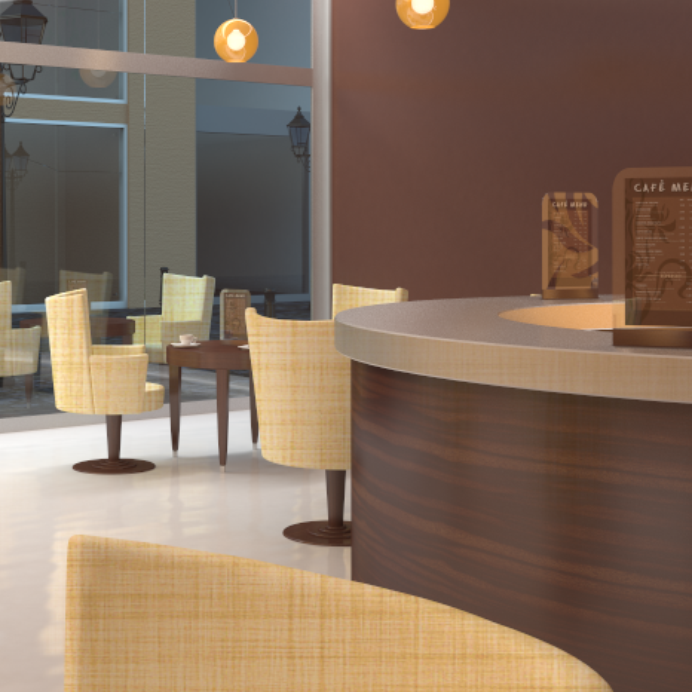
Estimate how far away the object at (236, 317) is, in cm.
787.0
